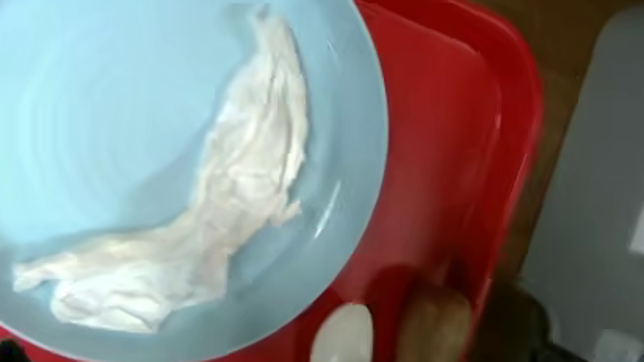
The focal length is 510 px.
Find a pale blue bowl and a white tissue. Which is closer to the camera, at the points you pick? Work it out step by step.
Pale blue bowl: at (74, 49), depth ≈ 19.3 cm
White tissue: at (132, 276), depth ≈ 21.4 cm
Depths: 19.3 < 21.4
Closer: pale blue bowl
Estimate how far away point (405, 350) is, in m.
0.249
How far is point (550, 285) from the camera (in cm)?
26.5
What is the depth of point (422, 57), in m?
0.243
